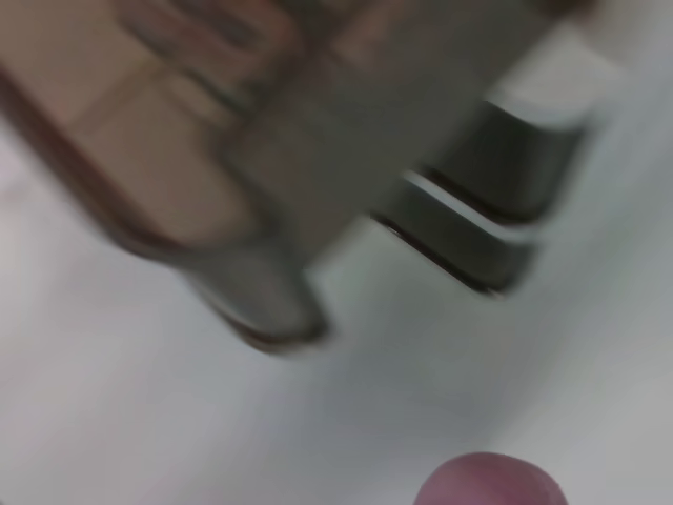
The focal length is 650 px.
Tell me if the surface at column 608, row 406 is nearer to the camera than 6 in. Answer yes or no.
No

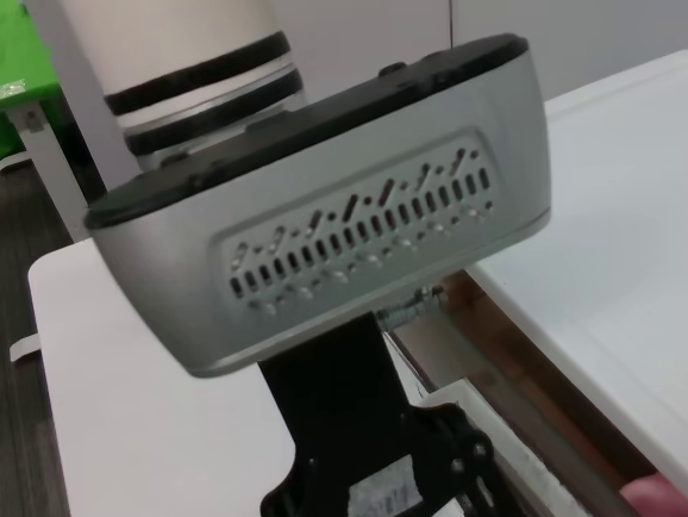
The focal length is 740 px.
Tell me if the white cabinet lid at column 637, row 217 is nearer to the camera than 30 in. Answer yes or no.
Yes

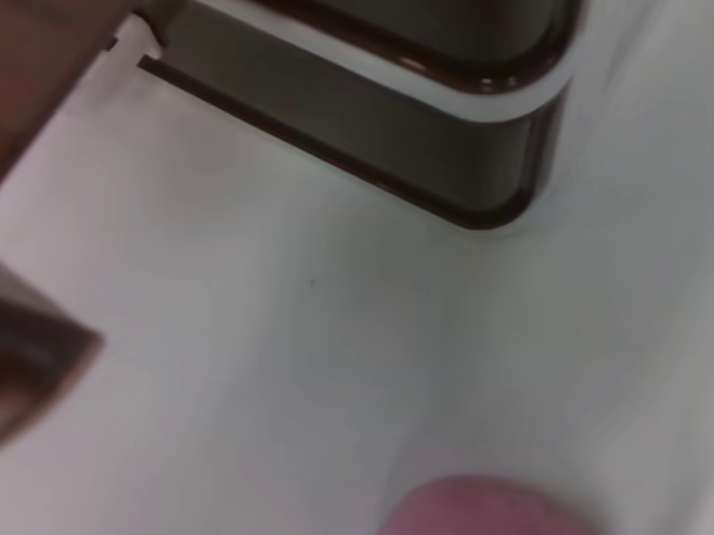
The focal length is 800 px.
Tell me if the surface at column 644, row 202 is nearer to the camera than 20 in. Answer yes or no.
Yes

